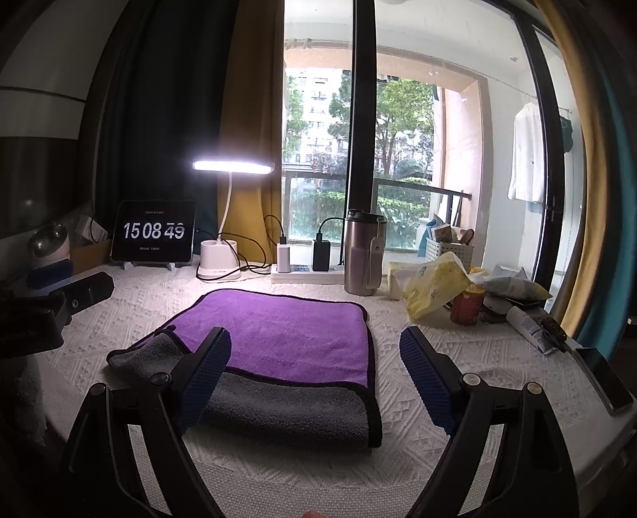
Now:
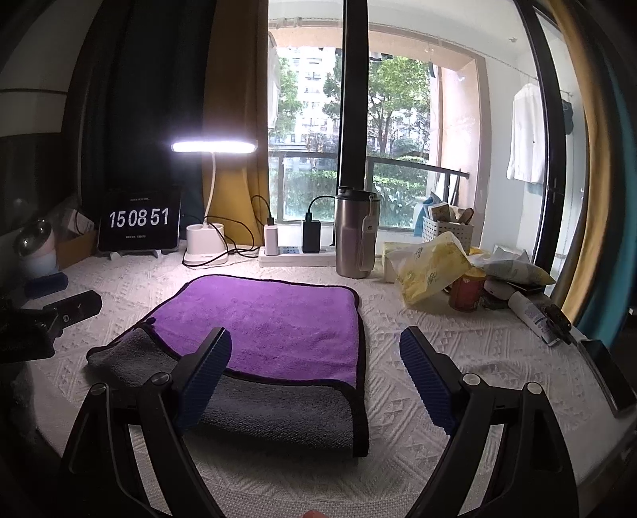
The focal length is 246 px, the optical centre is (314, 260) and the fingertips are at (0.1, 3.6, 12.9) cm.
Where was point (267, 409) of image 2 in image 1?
[289, 406]
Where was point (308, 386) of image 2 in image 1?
[324, 387]
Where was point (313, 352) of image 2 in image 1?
[327, 359]
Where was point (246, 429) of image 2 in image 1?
[271, 422]
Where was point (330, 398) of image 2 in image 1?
[345, 396]
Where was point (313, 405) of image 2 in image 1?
[330, 403]
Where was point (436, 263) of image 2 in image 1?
[438, 280]
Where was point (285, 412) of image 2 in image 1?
[305, 408]
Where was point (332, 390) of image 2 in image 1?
[346, 390]
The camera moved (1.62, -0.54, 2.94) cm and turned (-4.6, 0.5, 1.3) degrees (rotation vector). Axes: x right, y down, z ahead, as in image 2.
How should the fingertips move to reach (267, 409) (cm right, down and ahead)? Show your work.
In image 1: (289, 406)
Lens distortion: large, but it has little effect on this depth
With the camera's turn undone = (289, 406) rotated by (4.6, -0.5, -1.3) degrees = (291, 381)
Parallax in y = 381 - 409 = -28 px
Pixels from centre = 381 - 260 = 121 px
Depth = (focal length · move down - pixels from centre · move ahead) / parallax = (246 · (-0.54) - 121 · 2.94) / (-28) = (-132.84 - 355.74) / (-28) = -488.58 / (-28) = 17.4 cm
Right of the camera ≈ -3.9 cm
Down from the camera ≈ 12.3 cm
Offset = (right, down, depth) - fingertips = (-3.9, 12.3, 17.4) - (0.1, 3.6, 12.9) = (-4.0, 8.7, 4.5) cm
Would closing now pinch that exact spot? no
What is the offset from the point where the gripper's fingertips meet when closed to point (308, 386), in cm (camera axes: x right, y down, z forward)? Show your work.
In image 1: (324, 387)
Lens distortion: large, but it has little effect on this depth
With the camera's turn undone = (324, 387) rotated by (4.6, -0.5, -1.3) degrees = (324, 363)
Parallax in y = 363 - 386 = -23 px
Pixels from centre = 363 - 260 = 103 px
Depth = (focal length · move down - pixels from centre · move ahead) / parallax = (246 · (-0.54) - 103 · 2.94) / (-23) = (-132.84 - 302.82) / (-23) = -435.66 / (-23) = 18.9 cm
Right of the camera ≈ -0.5 cm
Down from the camera ≈ 10.6 cm
Offset = (right, down, depth) - fingertips = (-0.5, 10.6, 18.9) - (0.1, 3.6, 12.9) = (-0.6, 7.0, 6.0) cm
Would closing now pinch that exact spot? no
